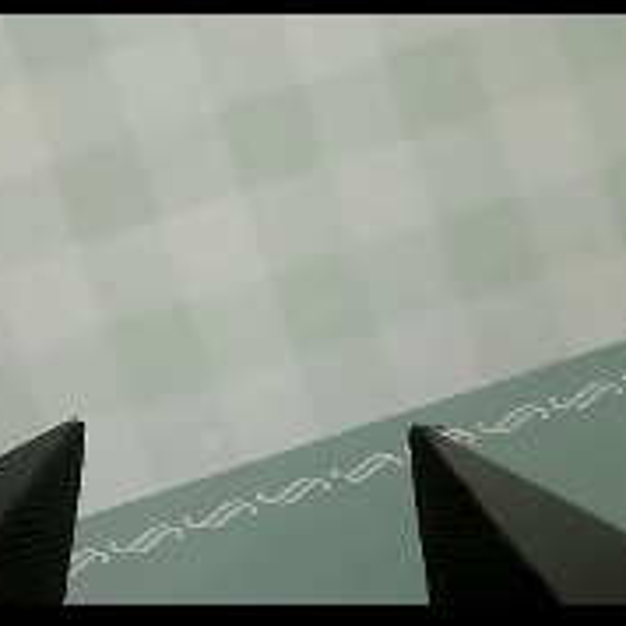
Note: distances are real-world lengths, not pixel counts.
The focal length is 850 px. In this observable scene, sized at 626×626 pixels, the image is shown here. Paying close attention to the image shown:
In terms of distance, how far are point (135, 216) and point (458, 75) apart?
0.157 metres

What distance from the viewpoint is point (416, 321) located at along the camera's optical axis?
38.2 centimetres

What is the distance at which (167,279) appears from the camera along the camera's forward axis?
0.371m

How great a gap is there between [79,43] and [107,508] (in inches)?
8.10

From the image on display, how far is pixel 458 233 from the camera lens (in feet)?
1.257

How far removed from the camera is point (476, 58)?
1.256 ft

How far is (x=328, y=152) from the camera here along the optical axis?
377mm

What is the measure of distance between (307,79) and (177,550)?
217mm

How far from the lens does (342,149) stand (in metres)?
0.378

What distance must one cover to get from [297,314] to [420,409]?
0.229 feet

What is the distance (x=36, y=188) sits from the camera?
366mm

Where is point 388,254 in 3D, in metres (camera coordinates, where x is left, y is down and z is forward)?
(-0.034, -0.026, 0.380)

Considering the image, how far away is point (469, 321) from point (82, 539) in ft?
0.650

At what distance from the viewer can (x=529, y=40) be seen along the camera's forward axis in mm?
385

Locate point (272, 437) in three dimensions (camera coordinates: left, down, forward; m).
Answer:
(0.018, 0.056, 0.376)

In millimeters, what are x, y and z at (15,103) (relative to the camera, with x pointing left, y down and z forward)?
(130, -92, 364)

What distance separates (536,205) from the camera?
0.386 metres

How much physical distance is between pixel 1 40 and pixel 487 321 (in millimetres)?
248
